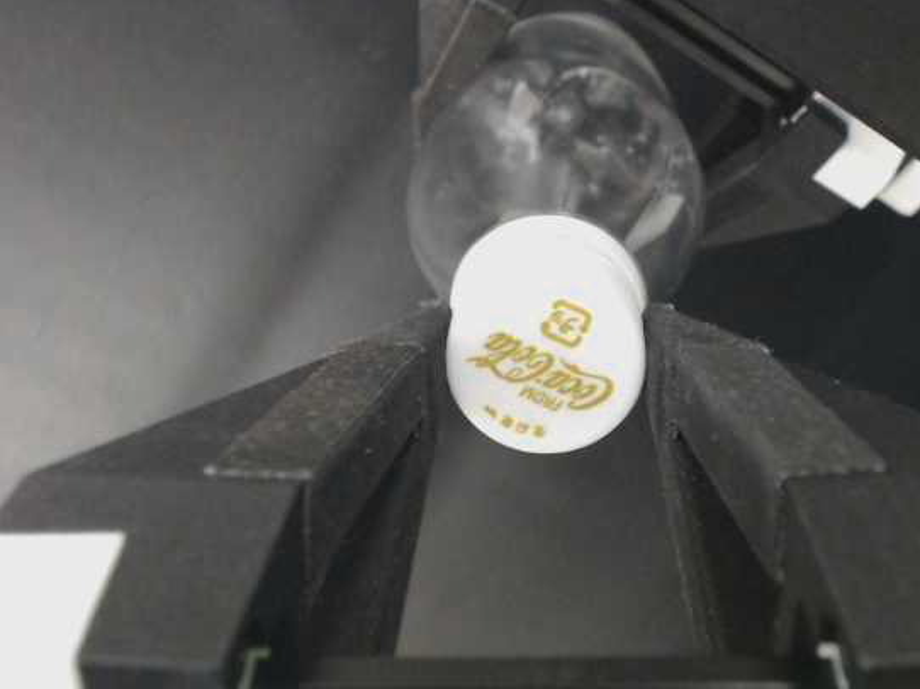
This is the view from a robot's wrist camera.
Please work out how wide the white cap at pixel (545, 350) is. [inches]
around 1.1 in
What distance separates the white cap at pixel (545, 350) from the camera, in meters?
around 0.156 m
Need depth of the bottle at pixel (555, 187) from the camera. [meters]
around 0.210 m
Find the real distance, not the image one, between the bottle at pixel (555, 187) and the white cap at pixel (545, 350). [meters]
around 0.061 m
